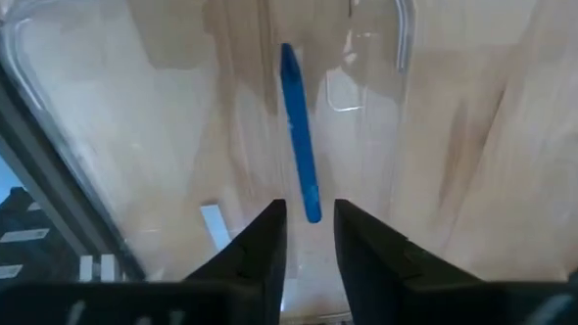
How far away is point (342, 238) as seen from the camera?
102 mm

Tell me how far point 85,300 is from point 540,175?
193mm

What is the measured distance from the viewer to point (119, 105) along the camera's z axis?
0.13m

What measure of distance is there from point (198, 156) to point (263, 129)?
3.3cm

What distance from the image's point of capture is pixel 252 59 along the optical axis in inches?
4.54

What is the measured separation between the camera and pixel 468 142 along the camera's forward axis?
0.14m

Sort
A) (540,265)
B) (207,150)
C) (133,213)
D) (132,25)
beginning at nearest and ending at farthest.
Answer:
(132,25) < (207,150) < (133,213) < (540,265)

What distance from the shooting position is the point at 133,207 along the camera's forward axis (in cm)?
16.3

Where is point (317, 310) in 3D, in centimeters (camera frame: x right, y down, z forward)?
(2.1, 11.0, 23.8)

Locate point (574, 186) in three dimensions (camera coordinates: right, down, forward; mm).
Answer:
(147, 12, 164)

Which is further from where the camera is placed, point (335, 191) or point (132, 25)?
point (335, 191)

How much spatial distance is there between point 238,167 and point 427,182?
0.09 meters

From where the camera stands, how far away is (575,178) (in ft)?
0.53

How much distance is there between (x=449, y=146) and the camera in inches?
5.70

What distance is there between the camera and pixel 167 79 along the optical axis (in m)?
0.12

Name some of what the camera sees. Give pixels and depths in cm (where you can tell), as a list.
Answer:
- blue crayon (297, 129): 13.1 cm
- clear bin (397, 41)

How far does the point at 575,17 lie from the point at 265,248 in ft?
0.44

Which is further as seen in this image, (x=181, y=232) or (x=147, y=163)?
(x=181, y=232)
